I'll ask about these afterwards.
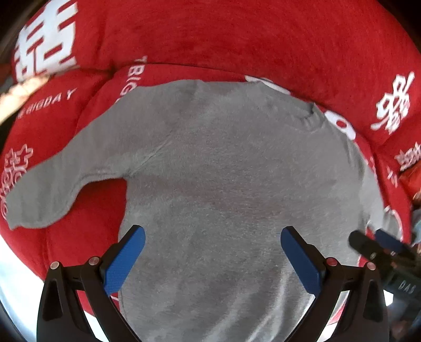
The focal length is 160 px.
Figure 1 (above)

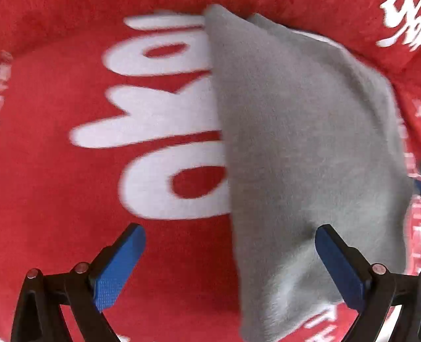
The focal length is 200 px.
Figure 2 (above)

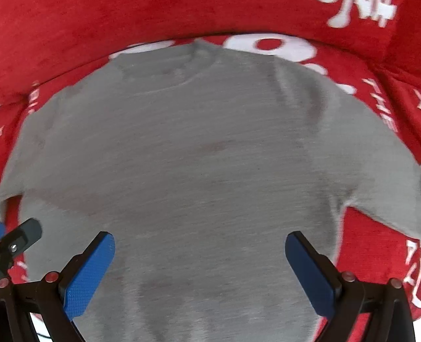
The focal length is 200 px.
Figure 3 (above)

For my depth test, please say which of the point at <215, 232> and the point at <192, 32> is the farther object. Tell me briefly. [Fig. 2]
The point at <192, 32>, it's more distant.
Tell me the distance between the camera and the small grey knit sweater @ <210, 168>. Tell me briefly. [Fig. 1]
Roughly 18 cm from the viewpoint.
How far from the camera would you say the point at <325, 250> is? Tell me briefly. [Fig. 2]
9 cm from the camera.
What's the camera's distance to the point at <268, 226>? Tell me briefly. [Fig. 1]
The camera is 17 cm from the point at <268, 226>.
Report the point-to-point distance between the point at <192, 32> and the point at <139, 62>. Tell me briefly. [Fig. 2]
About 7 cm, straight-line.
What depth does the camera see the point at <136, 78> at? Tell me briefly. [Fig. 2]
Somewhere near 17 cm.
